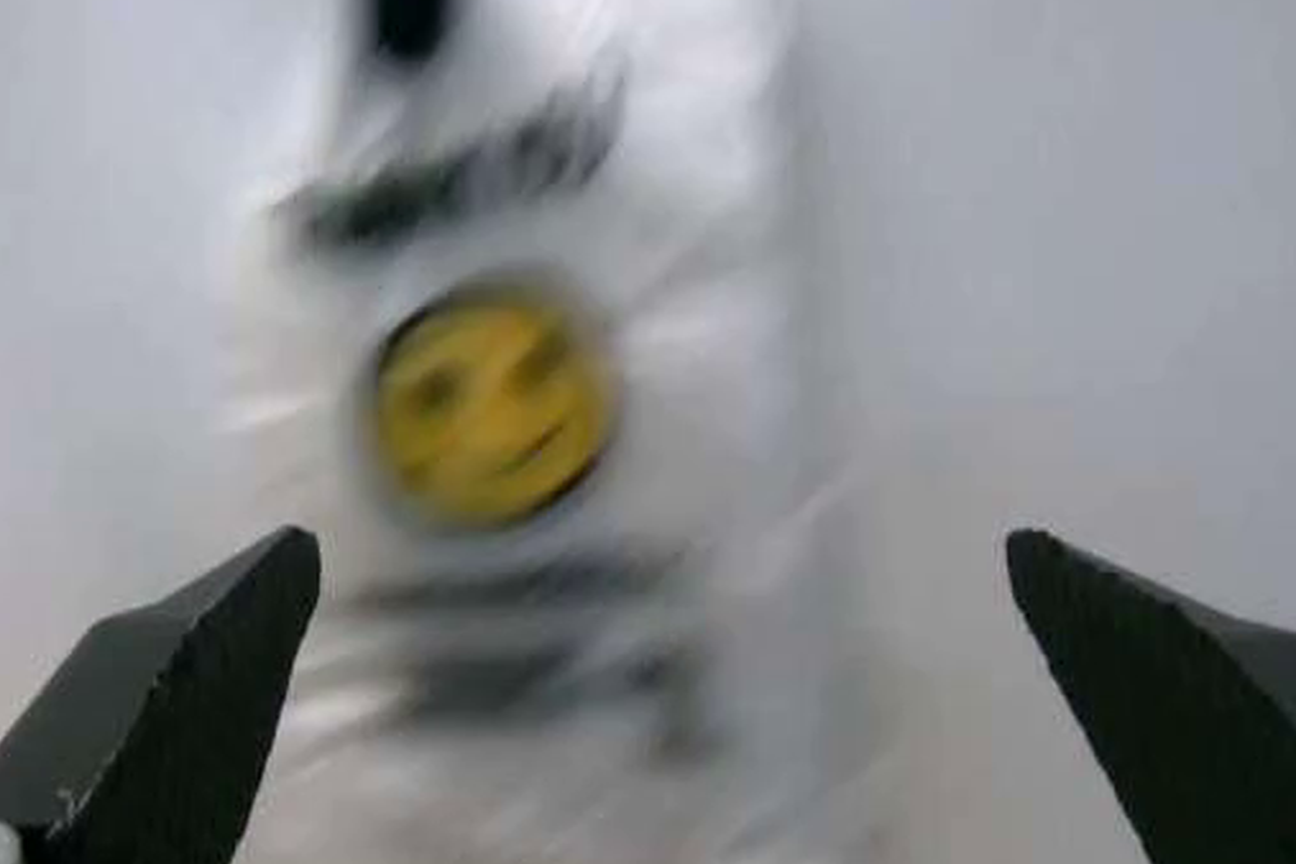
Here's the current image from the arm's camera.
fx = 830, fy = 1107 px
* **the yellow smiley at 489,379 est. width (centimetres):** 11.0
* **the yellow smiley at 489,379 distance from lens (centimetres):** 38.5
